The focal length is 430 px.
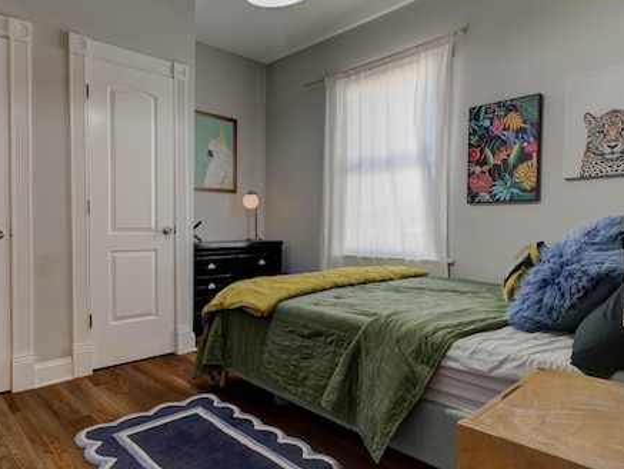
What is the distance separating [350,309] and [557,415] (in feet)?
3.66

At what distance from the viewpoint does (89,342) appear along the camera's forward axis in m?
2.65

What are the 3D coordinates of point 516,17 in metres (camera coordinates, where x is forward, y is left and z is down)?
(3.11, -1.34, -1.44)

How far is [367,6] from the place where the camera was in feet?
12.0

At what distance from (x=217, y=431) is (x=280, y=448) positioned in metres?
0.33

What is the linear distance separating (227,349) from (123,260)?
1.06 m

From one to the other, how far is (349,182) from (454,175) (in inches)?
36.4

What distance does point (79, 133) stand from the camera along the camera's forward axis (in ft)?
8.57

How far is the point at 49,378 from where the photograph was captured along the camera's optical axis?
2460mm

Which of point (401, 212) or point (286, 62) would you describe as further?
point (286, 62)

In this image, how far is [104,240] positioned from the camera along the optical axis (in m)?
2.76

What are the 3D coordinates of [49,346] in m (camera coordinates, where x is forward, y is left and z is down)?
(2.48, 1.62, 0.69)

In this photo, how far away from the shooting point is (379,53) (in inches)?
149

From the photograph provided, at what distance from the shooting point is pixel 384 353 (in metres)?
1.70

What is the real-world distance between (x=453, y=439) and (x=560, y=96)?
7.74ft

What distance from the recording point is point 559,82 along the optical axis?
9.64 feet

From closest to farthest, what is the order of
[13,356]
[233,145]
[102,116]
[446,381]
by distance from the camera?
[446,381]
[13,356]
[102,116]
[233,145]

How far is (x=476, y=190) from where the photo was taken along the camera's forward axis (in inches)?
128

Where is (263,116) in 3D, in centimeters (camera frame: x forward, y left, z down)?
(475, 55, -128)

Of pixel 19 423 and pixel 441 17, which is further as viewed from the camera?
pixel 441 17

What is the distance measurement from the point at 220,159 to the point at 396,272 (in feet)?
7.12

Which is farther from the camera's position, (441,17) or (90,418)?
(441,17)

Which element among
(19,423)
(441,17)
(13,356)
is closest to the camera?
(19,423)
